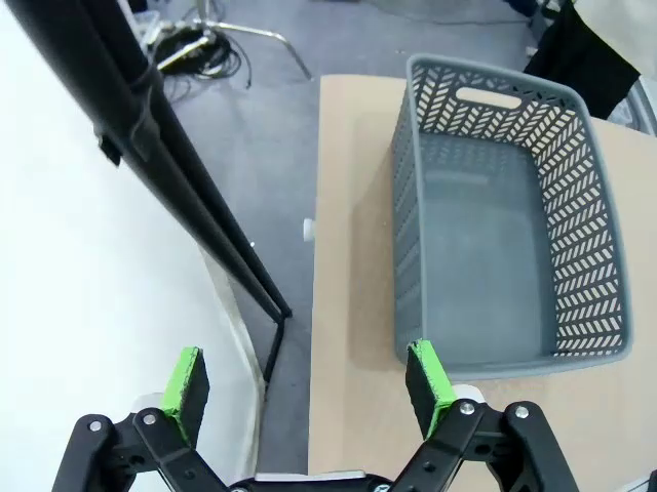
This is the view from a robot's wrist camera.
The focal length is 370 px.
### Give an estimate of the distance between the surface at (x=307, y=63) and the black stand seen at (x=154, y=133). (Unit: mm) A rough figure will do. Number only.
1633

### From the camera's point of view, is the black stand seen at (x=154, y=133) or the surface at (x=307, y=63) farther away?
surface at (x=307, y=63)

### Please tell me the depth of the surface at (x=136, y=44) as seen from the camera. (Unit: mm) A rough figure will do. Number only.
159

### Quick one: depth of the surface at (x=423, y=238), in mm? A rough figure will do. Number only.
277

